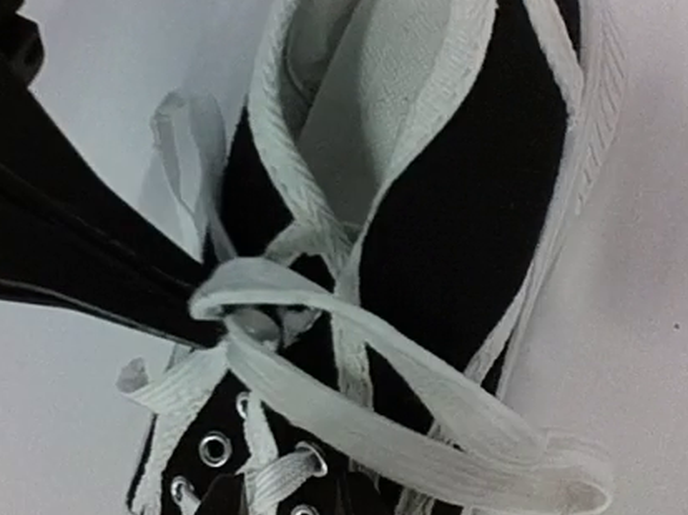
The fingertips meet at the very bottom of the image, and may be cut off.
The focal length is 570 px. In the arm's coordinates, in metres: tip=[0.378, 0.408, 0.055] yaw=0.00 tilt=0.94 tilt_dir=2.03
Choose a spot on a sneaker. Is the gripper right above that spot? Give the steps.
Sneaker: at (424, 135)
Where the gripper would land: (316, 491)
Error right in the image ≈ 0.033 m
Error up in the image ≈ 0.057 m
Image right, in the arm's axes = (cos(yaw), sin(yaw)) = (cos(0.00), sin(0.00)) = (1.000, 0.000)
Image up, in the arm's axes = (-sin(yaw), cos(yaw)) = (0.000, 1.000)
Move = error right × image right + error up × image up = 0.033 × (1.000, 0.000) + 0.057 × (0.000, 1.000) = (0.033, 0.057) m
Target = tip + move = (0.378, 0.408) + (0.033, 0.057) = (0.411, 0.465) m
Distance to move = √(0.033² + 0.057²) = 0.066 m
Lined up (within 0.02 m)? 0.066 ≥ 0.02, so no
